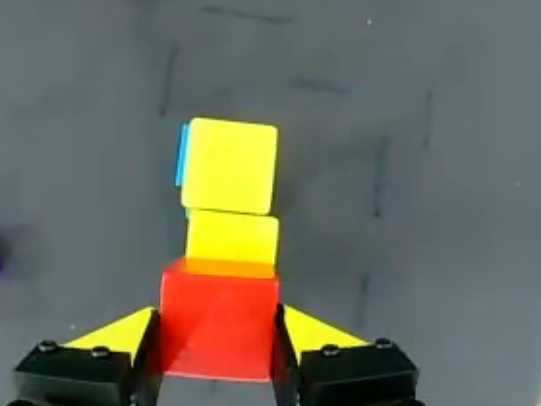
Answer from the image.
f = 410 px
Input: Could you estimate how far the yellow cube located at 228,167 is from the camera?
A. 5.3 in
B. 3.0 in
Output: A.
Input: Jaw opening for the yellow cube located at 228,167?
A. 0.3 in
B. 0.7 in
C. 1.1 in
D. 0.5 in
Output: C.
